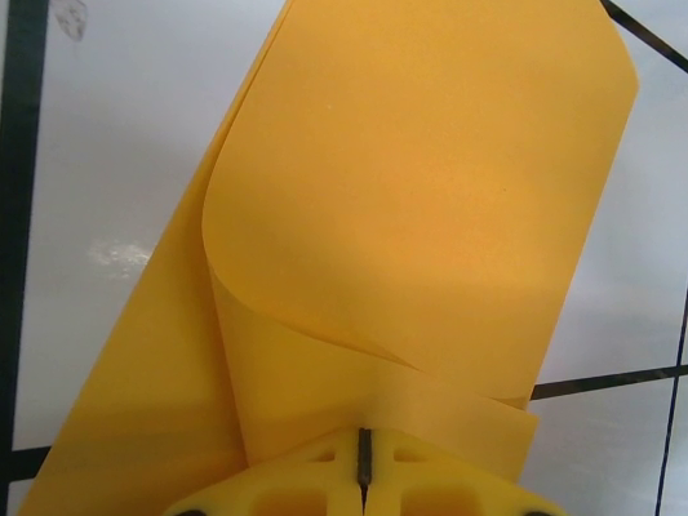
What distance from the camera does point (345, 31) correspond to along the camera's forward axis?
86 millimetres

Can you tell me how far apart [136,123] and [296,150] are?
0.024 metres

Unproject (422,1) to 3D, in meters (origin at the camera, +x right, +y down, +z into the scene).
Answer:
(0.015, -0.047, 0.094)

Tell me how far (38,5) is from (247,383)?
0.057 meters

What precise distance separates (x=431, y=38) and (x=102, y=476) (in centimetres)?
9.1

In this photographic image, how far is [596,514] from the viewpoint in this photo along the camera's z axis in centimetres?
15.3

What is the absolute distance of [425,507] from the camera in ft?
0.235

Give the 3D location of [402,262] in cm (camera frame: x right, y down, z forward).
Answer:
(1.1, 0.1, 9.7)

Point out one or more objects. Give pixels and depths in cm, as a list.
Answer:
- paper (424, 188): 9.8 cm

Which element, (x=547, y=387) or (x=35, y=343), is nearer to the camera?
(x=35, y=343)

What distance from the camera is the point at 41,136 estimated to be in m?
0.062

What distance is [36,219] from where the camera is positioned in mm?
63

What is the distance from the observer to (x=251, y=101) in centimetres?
7.7

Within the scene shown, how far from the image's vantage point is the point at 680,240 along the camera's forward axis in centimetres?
16.8

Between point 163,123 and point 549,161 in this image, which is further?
point 549,161

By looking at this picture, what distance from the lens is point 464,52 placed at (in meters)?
0.102

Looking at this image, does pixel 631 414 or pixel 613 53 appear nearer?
pixel 613 53
